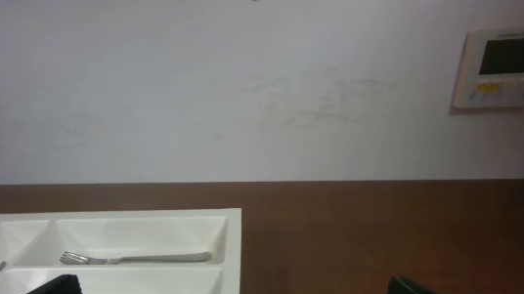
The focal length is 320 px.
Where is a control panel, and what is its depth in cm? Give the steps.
Pixel: (503, 66)
Endpoints: (499, 30), (499, 105)
Size in the image = 105 - 30 = 75 px
Physical size ~ 12.0 cm
Depth = focal length * physical size / size in the image = 320 * 12.0 / 75 = 51.2 cm
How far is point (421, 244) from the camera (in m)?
0.426
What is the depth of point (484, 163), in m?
0.579
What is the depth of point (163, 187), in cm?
64.2
